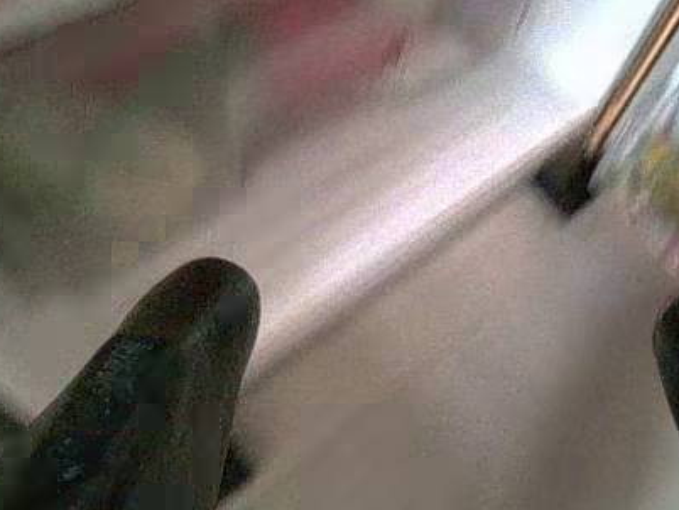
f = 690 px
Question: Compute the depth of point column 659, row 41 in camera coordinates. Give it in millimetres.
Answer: 593

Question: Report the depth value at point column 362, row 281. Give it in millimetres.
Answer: 591

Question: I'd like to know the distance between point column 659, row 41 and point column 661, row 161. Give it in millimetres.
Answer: 108

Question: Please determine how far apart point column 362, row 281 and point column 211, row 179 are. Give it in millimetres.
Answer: 149

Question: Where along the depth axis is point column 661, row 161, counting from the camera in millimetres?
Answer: 603

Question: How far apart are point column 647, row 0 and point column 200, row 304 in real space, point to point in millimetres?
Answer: 641

